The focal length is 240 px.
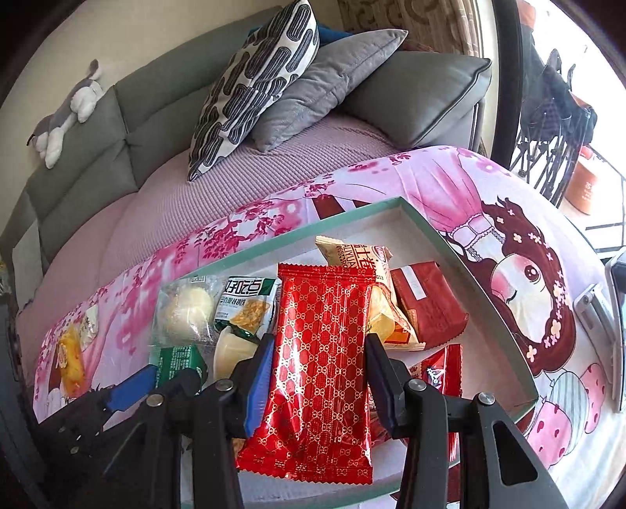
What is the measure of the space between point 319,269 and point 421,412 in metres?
0.090

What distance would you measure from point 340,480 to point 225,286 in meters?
0.189

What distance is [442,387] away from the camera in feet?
0.370

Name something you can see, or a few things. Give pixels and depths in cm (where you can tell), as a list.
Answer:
- tray (462, 259)
- shiny red patterned packet (319, 372): 10.4 cm

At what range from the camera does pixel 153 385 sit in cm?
14.7

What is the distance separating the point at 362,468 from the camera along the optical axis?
0.074 m

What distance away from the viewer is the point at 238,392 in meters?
0.074

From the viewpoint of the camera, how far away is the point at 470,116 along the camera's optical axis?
0.340 m

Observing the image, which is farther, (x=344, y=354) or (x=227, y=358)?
(x=227, y=358)

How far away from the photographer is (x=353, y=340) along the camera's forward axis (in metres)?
0.112

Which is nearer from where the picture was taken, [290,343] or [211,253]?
[290,343]

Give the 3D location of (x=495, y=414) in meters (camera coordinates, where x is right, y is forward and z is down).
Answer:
(0.059, 0.053, 0.046)

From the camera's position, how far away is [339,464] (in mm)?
77

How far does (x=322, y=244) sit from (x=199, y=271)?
141 mm

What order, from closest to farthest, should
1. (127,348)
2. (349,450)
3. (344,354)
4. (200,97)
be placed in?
(349,450)
(344,354)
(127,348)
(200,97)

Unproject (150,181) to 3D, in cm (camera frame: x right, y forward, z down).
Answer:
(-55.6, 61.2, -31.6)

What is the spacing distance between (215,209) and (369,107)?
36.3cm

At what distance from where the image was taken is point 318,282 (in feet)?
0.419
